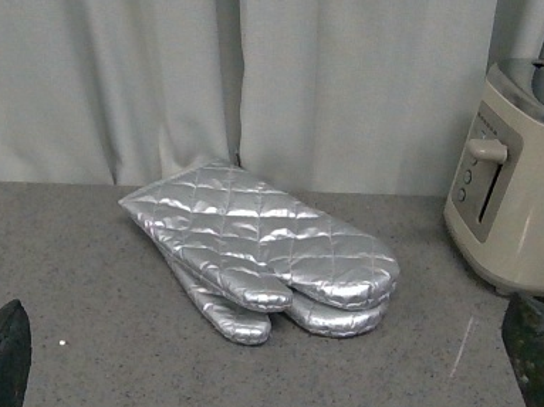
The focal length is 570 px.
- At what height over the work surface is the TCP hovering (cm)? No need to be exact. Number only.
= 28
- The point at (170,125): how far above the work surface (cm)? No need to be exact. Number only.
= 9
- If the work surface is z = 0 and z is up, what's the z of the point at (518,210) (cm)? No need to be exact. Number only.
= 10
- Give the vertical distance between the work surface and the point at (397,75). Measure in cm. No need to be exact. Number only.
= 15
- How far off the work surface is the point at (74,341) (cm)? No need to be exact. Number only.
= 0
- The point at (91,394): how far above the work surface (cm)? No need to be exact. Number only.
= 0
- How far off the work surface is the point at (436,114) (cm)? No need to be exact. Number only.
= 11
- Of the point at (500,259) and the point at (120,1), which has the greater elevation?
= point at (120,1)
